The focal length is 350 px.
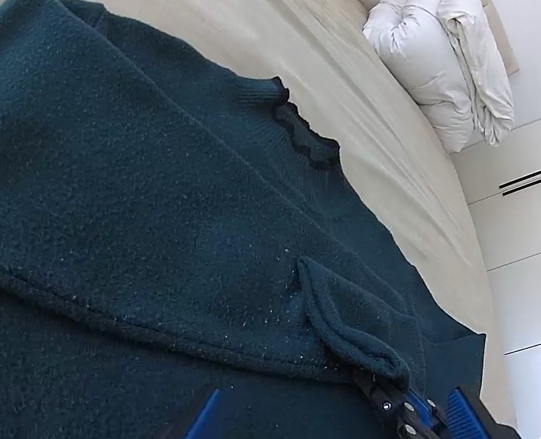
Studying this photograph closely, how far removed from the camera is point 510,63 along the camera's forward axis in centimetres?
161.4

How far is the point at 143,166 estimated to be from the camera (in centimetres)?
16.0

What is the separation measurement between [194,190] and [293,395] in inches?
4.67

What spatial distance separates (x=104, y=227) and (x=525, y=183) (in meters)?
2.343

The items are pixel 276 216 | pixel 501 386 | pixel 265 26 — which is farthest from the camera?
pixel 501 386

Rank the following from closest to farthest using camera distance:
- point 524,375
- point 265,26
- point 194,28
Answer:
point 194,28 < point 265,26 < point 524,375

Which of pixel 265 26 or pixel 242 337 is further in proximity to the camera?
pixel 265 26

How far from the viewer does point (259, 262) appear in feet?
0.638

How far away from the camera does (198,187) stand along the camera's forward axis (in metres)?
0.183

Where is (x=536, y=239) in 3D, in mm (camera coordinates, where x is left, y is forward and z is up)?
(-1471, 1571, -45)

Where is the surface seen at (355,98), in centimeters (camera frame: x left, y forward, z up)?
(-13.5, 56.8, 21.2)

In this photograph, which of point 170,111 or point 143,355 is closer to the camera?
point 143,355

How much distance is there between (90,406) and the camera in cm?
9.9

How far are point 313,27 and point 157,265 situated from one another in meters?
0.604

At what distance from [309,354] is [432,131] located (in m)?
1.244

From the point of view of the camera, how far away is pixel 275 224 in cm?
22.1

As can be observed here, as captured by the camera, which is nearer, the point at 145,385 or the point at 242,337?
the point at 145,385

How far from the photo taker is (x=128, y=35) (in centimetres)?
18.9

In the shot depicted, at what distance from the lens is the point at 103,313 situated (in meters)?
0.118

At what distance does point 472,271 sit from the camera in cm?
81.5

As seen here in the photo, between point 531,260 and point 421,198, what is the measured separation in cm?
144.6

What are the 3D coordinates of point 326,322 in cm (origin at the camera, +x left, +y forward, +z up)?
(-3.2, 19.8, -6.0)
